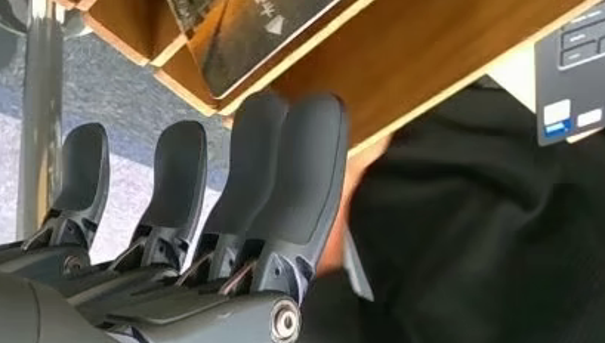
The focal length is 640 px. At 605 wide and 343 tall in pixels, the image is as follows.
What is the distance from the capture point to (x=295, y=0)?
14.3 cm

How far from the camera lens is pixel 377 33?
0.625ft

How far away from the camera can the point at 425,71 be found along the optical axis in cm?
17.6

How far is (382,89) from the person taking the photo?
184 mm

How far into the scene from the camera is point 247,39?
150 mm
